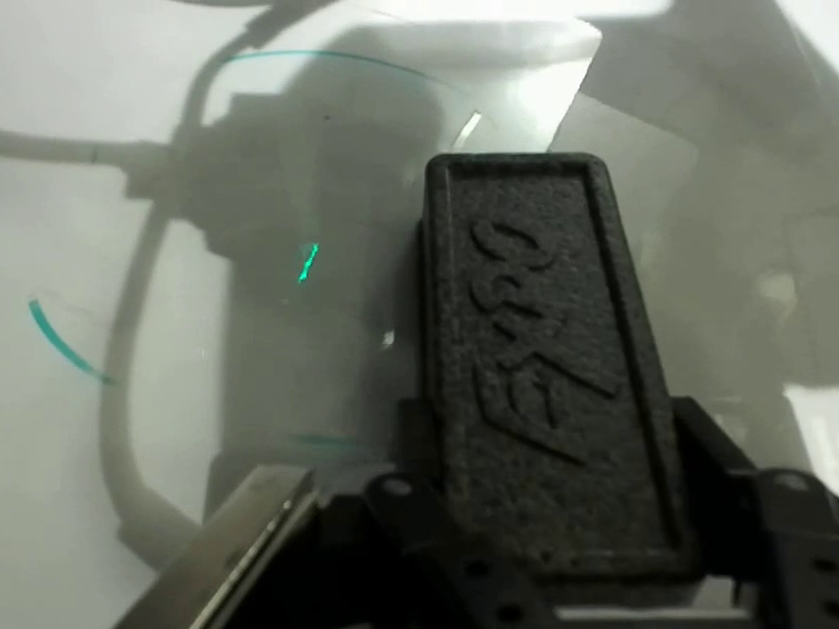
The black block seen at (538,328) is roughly 4.8 centimetres across.
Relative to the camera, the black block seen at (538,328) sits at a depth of 16.2 centimetres.
